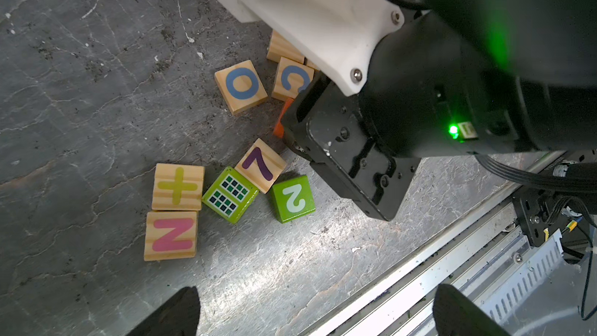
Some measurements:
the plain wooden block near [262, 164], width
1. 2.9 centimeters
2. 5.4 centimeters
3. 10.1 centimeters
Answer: 1. 2.9 centimeters
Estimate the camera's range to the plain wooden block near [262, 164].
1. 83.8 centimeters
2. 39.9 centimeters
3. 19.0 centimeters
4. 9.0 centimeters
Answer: 3. 19.0 centimeters
